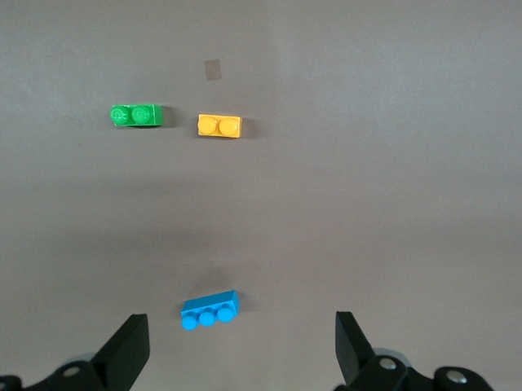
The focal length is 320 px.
tool-frame move to the yellow block	Left by 55 mm / up by 143 mm / forward by 321 mm
end effector lateral offset to the blue three-stud brick at (210,309)	Left by 83 mm
vertical error from the gripper's centerline to the green two-stud brick at (136,116), wrist view	Up by 156 mm
lateral correction for the green two-stud brick at (136,116)	Left
tool tip to the green two-stud brick at (136,116) along axis	306 mm
axial distance tip to the blue three-stud brick at (210,309)	370 mm
